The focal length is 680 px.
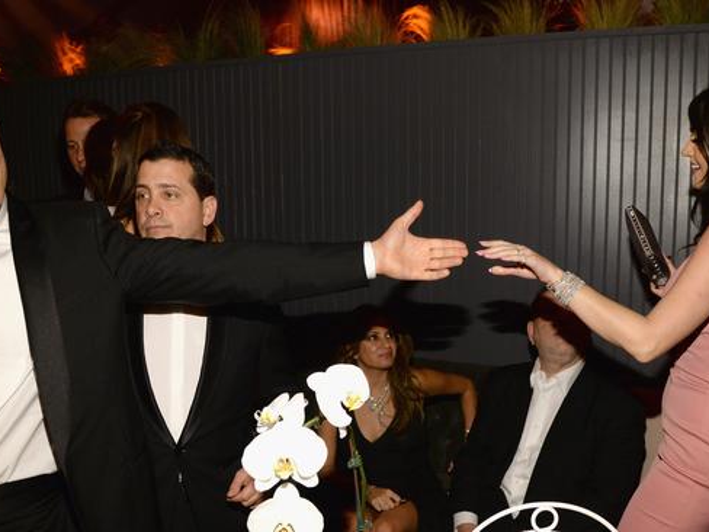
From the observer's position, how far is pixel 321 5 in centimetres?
408

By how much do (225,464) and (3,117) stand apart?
4.34 meters

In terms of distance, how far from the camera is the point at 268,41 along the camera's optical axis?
13.7 feet

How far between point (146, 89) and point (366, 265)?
3.40 m

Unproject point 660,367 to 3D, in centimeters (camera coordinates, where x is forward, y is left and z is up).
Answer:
(332, -150, -50)

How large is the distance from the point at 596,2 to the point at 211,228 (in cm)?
227

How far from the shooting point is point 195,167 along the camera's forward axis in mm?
2176

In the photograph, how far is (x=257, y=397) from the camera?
2024 millimetres

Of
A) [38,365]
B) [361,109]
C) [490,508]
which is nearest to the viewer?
[38,365]

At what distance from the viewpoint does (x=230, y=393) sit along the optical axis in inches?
74.9

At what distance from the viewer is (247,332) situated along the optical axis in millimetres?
1952

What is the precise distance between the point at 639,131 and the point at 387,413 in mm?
1797

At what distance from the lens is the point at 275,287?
1.56 meters

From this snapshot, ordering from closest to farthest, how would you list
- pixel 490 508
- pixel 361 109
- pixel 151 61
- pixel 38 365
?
1. pixel 38 365
2. pixel 490 508
3. pixel 361 109
4. pixel 151 61

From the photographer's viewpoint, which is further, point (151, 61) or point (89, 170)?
point (151, 61)

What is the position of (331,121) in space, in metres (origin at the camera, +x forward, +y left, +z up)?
(3.88, 0.13, 0.83)

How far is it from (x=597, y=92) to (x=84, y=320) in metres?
2.69

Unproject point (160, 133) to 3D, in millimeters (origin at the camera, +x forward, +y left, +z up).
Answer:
(2661, 758, 520)

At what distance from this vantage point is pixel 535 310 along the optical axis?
2.66 m

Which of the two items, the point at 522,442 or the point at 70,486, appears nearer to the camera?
the point at 70,486

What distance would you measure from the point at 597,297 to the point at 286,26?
3.05 m

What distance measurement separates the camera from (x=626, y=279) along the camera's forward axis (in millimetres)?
3330

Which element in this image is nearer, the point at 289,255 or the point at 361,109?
the point at 289,255
